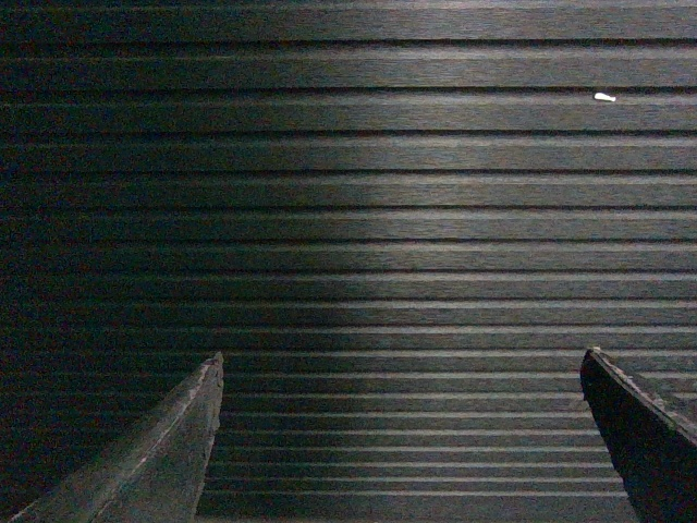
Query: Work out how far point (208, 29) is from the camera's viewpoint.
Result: 21.9 cm
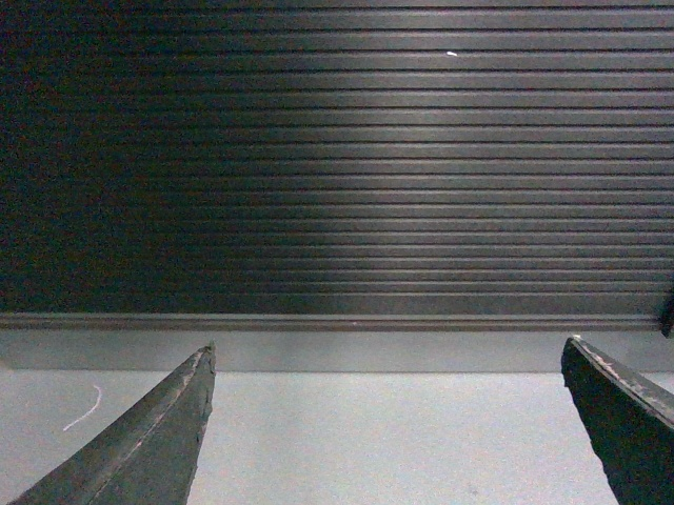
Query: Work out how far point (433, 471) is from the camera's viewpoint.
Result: 68.0 cm
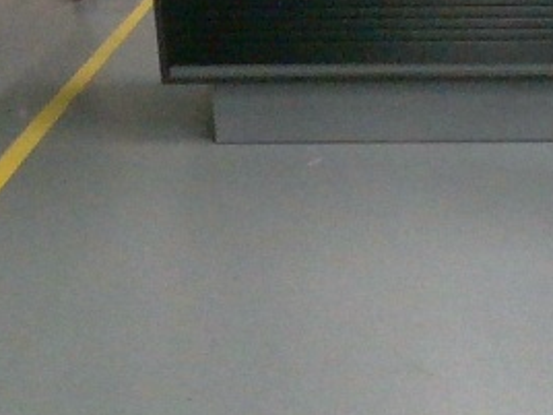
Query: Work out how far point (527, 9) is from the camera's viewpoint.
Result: 166.8 cm
